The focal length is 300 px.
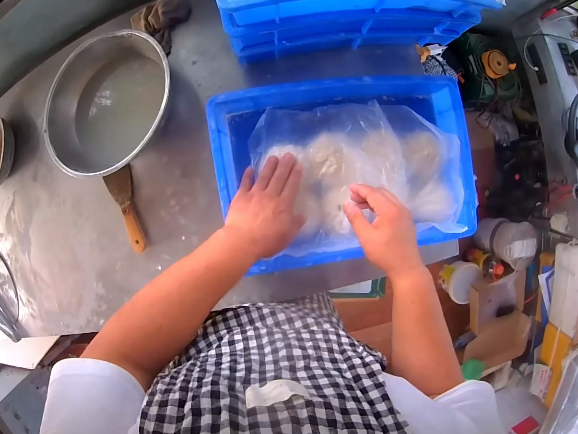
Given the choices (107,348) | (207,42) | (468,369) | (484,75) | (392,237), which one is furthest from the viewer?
(468,369)

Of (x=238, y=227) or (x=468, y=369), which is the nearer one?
(x=238, y=227)

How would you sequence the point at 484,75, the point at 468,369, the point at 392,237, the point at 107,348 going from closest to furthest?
the point at 107,348, the point at 392,237, the point at 484,75, the point at 468,369

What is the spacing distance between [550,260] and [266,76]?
159.7 cm

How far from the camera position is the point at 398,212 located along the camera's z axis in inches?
14.42

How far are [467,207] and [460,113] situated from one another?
0.17m

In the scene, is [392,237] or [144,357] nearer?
[144,357]

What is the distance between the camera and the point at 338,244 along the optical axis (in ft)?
1.65

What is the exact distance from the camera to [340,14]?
35.0cm

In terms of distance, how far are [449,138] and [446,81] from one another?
0.356 feet

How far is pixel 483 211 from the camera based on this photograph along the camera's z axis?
1.48 meters

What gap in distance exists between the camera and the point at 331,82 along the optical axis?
0.43 metres

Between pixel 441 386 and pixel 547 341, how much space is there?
1.29 meters

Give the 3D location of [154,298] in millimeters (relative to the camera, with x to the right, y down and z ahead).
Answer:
(-147, 88, 290)

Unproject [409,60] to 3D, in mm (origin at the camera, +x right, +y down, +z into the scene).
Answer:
(254, -335, 528)

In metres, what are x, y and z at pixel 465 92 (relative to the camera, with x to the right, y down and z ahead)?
(0.807, -0.583, 1.093)

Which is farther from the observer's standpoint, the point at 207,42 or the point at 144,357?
the point at 207,42

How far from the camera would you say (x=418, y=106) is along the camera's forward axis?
1.736 feet

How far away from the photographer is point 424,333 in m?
0.33

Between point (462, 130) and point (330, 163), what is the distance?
0.25 m

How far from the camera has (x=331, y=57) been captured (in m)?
0.50

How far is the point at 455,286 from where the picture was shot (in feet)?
4.27

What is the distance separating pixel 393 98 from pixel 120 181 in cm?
55.5
